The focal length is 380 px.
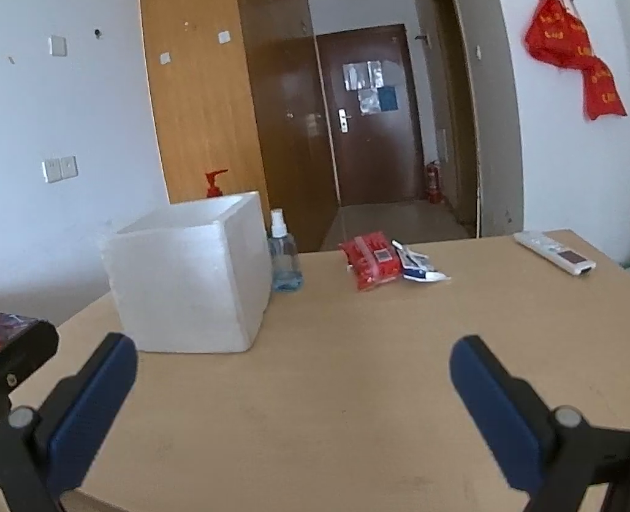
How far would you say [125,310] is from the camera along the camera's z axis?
0.427 meters

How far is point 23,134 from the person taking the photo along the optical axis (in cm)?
99.4

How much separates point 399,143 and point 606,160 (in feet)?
9.023

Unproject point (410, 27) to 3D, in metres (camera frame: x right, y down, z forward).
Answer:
(1.091, -2.477, 3.493)

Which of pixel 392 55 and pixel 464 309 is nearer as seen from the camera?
pixel 464 309

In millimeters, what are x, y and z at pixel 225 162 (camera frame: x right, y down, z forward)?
(-460, -476, 1851)

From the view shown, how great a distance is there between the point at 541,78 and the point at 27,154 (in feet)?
7.026

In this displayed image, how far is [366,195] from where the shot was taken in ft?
13.902

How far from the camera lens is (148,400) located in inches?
13.88

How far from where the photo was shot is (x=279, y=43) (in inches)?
88.40

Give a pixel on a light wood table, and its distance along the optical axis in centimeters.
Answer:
(353, 393), 34.1 centimeters

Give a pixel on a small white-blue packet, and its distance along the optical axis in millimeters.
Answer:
(421, 271), 531 millimeters

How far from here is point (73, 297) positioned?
49.30 inches

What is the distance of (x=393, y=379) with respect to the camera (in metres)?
0.349

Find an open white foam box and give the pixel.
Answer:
(190,280)

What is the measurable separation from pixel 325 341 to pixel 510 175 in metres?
1.675

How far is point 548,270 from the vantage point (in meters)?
0.497

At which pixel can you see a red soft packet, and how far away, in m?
(369, 263), 0.554 m

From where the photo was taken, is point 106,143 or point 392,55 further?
point 392,55

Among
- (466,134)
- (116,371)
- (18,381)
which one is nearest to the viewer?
(116,371)

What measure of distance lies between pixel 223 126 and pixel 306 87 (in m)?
1.495
